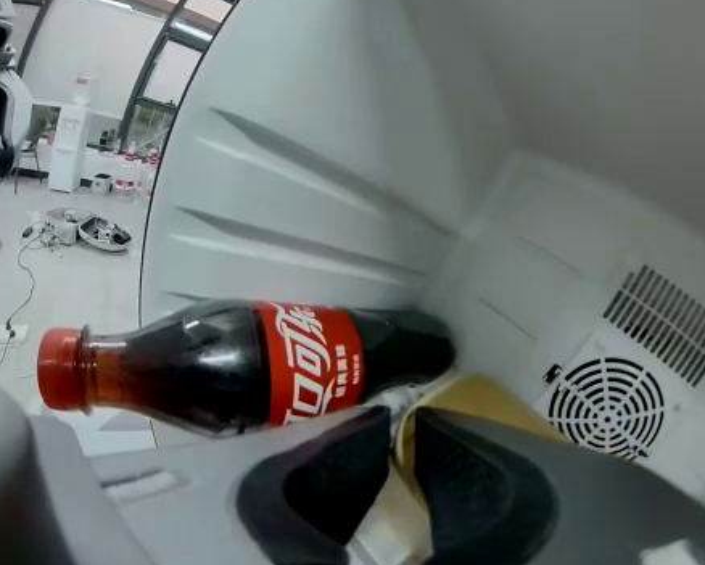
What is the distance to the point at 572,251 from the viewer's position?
129 mm

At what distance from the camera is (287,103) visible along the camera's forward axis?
0.088 m

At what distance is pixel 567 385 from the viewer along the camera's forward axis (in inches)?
4.58

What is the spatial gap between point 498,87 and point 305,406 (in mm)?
201

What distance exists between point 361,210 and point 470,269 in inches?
4.44

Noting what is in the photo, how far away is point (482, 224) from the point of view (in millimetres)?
182

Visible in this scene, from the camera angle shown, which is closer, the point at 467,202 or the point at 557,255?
the point at 557,255

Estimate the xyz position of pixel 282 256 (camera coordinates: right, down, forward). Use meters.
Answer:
(-0.036, -0.013, 0.127)

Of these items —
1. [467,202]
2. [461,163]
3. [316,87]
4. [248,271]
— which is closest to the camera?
[316,87]

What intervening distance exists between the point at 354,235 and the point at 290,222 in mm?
40

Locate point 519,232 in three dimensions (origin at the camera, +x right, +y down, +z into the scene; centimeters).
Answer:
(12.8, -4.0, 15.9)

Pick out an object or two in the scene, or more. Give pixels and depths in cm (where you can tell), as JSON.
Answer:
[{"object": "vent", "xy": [610, 406], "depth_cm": 9.0}, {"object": "container", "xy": [490, 396]}]

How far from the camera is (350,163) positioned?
4.56 inches

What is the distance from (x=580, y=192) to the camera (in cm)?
12.3

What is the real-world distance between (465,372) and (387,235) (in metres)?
0.132

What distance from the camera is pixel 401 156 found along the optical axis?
126mm

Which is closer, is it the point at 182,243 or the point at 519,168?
the point at 182,243

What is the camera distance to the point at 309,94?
3.50 inches
